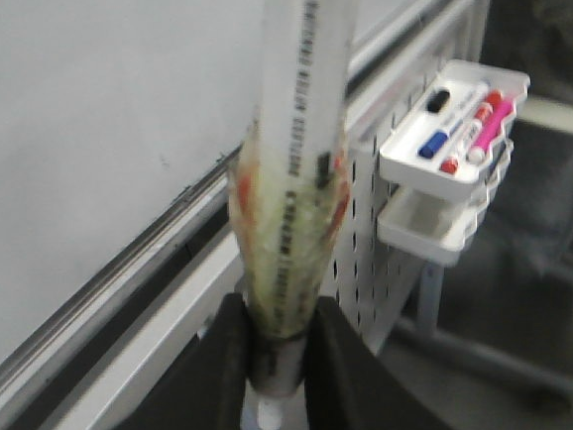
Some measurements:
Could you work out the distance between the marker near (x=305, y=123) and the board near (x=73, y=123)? Approx. 10.2 centimetres
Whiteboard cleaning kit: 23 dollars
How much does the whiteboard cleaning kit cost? The whiteboard cleaning kit costs 23 dollars.
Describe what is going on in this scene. A gripper with dark jaws reaches in front of a whiteboard, with a long white object running up the middle of the view. On the right, a white holder attached near the board carries several colourful pens or similar items. The background beyond it is dark and blurry.
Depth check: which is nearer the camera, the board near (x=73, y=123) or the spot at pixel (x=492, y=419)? The board near (x=73, y=123)
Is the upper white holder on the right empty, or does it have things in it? It has things in it
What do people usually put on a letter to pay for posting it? A postage stamp
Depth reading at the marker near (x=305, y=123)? Approx. 9.0 centimetres
